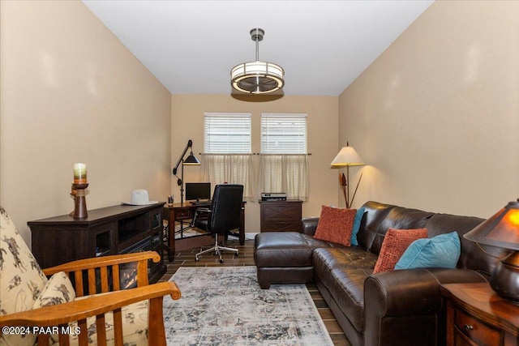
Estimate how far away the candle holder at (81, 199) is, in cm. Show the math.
Opposite edges: (80, 183), (80, 219)
True size ≈ 26.9 cm
Size in the image = 219 - 183 = 36 px
Focal length ≈ 270 px
Distance from the camera = focal length * true size / size in the image = 270 * 26.9 / 36 = 201.8 cm
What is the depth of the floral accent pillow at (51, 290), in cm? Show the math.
Opposite edges: (33, 305), (75, 296)
True size ≈ 21.3 cm
Size in the image = sqrt((75 - 33)^2 + (305 - 296)^2) = 43 px
Distance from the camera = focal length * true size / size in the image = 270 * 21.3 / 43 = 133.7 cm
